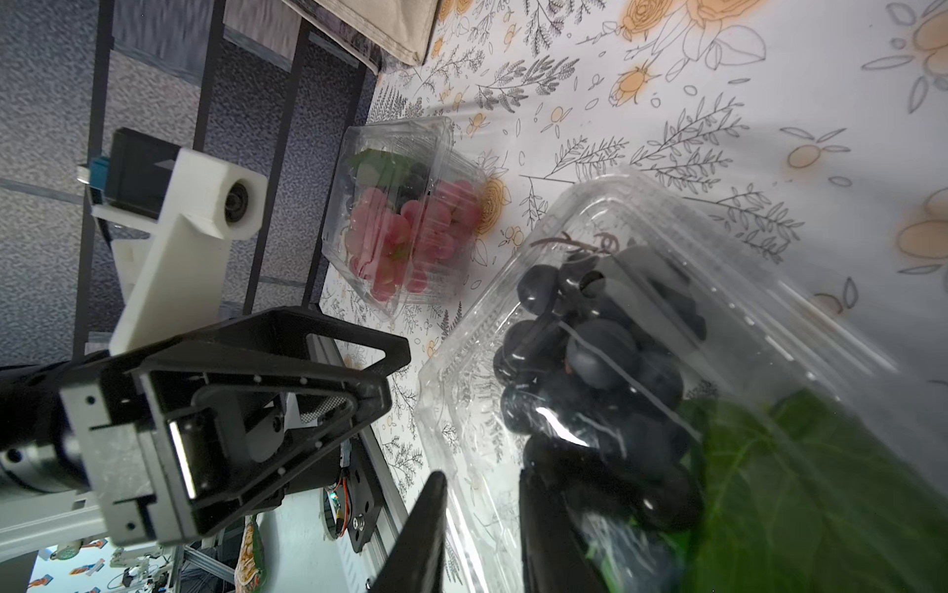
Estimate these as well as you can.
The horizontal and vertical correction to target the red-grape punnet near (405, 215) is 5.1 cm left and 3.5 cm up.
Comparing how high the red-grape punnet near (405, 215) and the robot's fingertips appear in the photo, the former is higher.
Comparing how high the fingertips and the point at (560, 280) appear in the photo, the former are lower.
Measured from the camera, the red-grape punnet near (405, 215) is 22.4 cm away.
